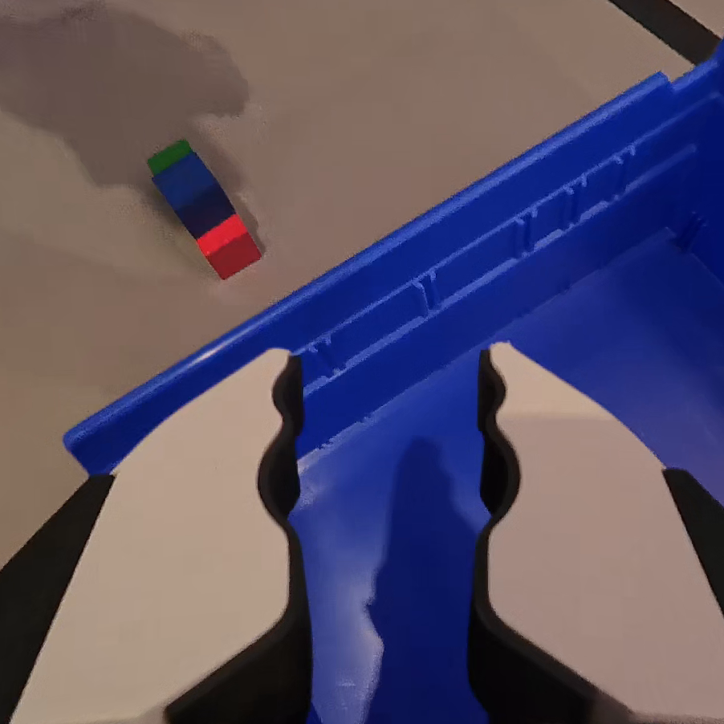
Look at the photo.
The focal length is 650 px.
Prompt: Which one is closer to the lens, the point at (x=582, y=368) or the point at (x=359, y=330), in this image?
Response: The point at (x=582, y=368) and the point at (x=359, y=330) differ in depth, and the closer of them is the point at (x=359, y=330).

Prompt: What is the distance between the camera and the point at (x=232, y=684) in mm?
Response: Measured from the camera, the point at (x=232, y=684) is 67 mm away.

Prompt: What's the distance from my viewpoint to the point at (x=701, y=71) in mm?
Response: The camera's distance to the point at (x=701, y=71) comes out to 238 mm.

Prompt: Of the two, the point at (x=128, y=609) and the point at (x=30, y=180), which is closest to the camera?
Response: Out of the point at (x=128, y=609) and the point at (x=30, y=180), closest to the camera is the point at (x=128, y=609).

